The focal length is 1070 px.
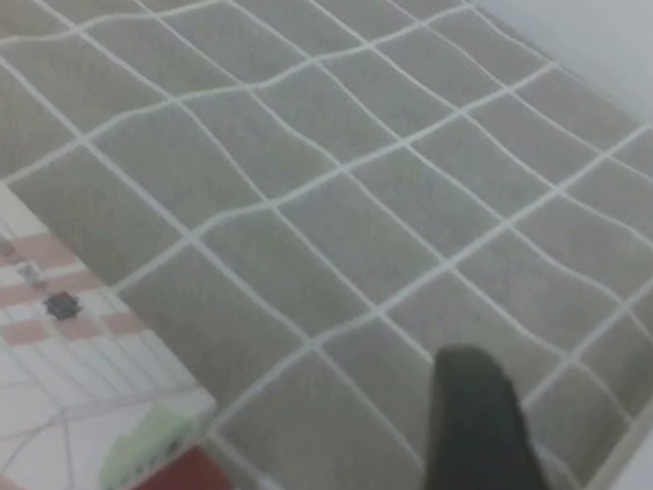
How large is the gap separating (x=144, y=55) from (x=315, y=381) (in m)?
0.141

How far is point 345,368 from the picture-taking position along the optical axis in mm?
297

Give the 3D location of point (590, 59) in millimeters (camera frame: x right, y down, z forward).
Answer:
(117, -83, 484)

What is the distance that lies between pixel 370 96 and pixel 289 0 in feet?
0.200

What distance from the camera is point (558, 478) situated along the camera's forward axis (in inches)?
11.69

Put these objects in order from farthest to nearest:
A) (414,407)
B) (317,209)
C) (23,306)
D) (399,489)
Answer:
(317,209), (414,407), (399,489), (23,306)

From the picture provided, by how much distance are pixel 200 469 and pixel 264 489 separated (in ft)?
0.055

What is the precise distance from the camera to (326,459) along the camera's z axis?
272 millimetres

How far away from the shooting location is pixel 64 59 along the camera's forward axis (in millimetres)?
346

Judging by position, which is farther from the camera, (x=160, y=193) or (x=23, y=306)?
(x=160, y=193)

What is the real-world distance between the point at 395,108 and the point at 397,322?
0.375ft

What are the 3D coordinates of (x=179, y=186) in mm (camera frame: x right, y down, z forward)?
(-45, -18, 323)

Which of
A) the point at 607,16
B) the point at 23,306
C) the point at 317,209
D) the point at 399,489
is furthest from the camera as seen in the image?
the point at 607,16

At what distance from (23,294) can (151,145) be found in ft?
0.307

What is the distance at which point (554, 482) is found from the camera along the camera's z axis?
295 mm

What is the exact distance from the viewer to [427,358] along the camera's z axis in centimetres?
31.3

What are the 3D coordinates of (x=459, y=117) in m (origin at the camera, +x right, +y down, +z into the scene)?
(0.051, -0.050, 0.417)

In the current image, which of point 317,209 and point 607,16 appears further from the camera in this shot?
point 607,16

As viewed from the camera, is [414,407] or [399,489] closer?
[399,489]

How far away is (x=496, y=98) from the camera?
1.443 ft

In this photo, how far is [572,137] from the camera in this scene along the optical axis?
0.438 meters

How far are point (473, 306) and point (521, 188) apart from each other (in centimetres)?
7.6

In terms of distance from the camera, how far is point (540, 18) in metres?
0.492
